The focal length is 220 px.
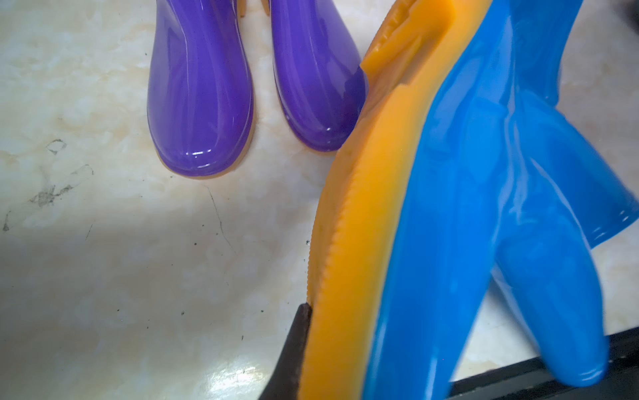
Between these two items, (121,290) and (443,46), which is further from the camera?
(121,290)

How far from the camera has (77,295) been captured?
16.5cm

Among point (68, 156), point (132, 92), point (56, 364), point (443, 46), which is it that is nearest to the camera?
point (443, 46)

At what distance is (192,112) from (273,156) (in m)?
0.071

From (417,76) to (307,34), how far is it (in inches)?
5.85

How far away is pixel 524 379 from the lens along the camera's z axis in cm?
18.2

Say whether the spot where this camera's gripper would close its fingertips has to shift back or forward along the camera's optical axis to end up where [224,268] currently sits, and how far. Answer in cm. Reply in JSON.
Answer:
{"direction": "forward", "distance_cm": 8.5}

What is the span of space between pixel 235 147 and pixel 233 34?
0.289 feet

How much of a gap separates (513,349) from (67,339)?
0.344 meters

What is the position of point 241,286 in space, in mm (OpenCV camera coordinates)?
(-64, 69, 178)

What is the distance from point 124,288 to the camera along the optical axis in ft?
0.555

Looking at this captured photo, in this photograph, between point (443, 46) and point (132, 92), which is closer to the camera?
point (443, 46)

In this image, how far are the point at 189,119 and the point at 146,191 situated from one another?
0.078 metres

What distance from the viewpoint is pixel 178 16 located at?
15.2 cm

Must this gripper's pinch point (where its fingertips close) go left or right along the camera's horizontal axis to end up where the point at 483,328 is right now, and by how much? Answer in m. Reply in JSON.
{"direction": "right", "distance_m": 0.138}

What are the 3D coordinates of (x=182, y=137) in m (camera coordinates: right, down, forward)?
(-0.098, -0.037, 0.157)

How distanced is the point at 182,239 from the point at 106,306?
0.065 m

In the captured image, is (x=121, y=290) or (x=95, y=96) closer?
(x=121, y=290)

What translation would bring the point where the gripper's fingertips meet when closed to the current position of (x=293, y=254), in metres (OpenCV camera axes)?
(-0.023, -0.003, 0.093)

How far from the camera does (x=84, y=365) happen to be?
155 mm

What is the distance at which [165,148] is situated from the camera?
0.521ft

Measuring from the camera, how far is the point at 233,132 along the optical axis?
0.569 ft

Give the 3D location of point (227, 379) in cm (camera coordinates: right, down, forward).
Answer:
(-6.8, 12.6, 16.2)

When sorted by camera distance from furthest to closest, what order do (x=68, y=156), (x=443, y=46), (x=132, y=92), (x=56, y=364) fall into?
1. (x=132, y=92)
2. (x=68, y=156)
3. (x=56, y=364)
4. (x=443, y=46)

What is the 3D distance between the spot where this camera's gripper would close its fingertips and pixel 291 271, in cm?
9.3

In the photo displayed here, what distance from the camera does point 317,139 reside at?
0.184 metres

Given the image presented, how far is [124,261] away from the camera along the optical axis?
0.174 m
